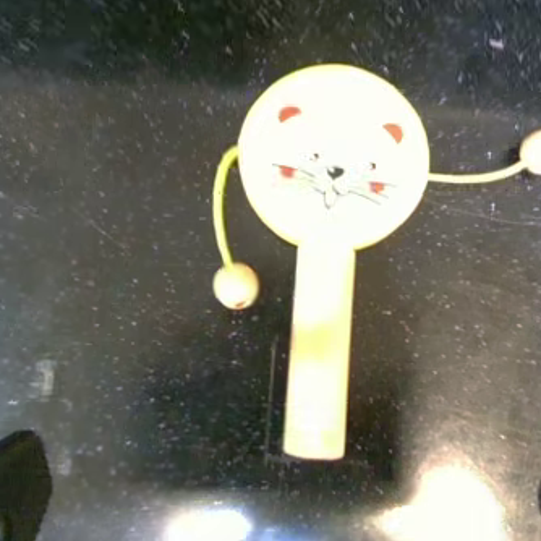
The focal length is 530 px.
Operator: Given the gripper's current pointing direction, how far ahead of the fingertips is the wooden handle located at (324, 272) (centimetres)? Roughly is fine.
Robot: Around 5 cm to go.
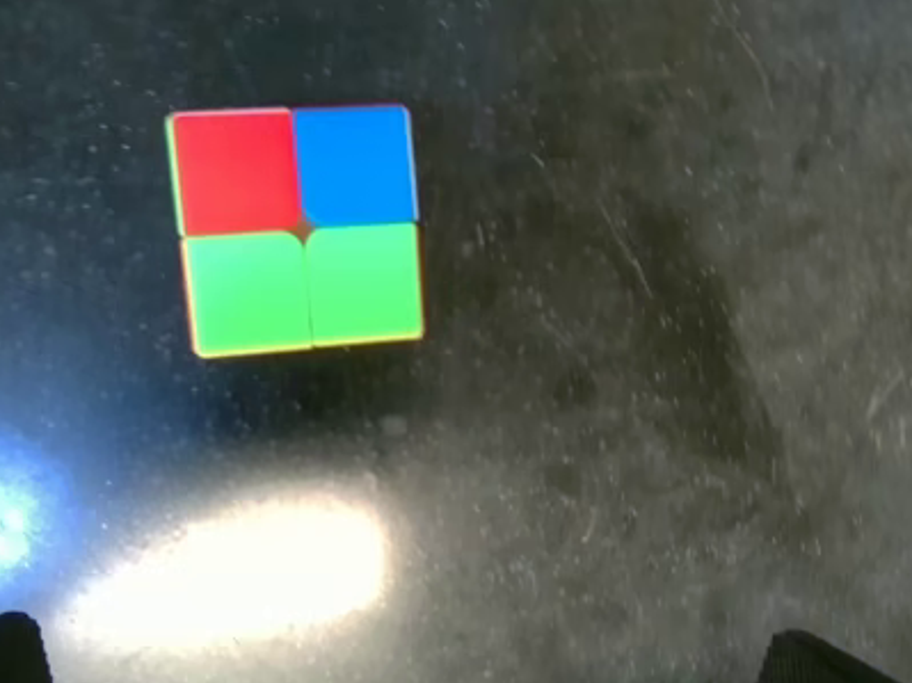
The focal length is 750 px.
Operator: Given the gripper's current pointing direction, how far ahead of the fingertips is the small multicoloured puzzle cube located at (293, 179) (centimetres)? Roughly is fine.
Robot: Around 9 cm to go.
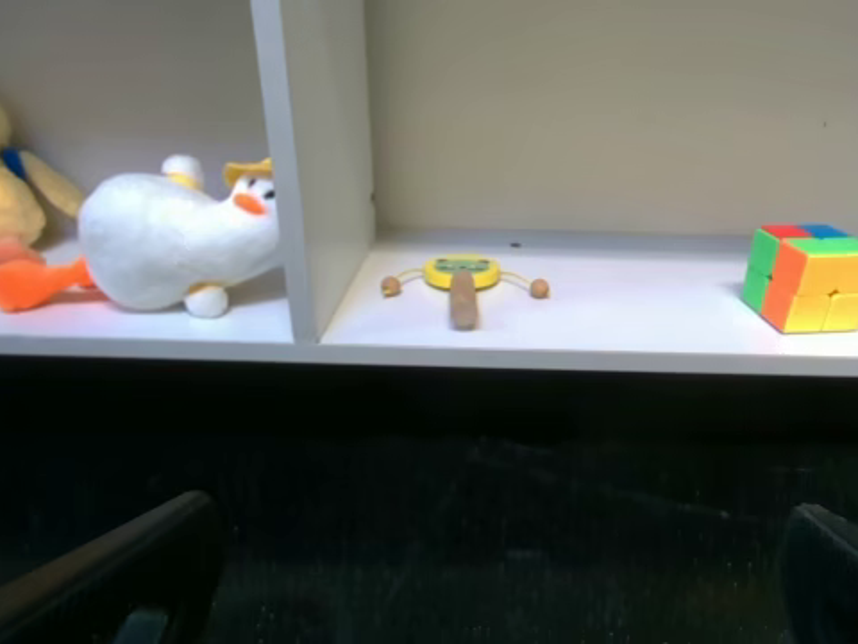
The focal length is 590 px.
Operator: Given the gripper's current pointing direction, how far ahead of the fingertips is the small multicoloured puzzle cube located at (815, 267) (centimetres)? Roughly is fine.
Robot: Around 23 cm to go.
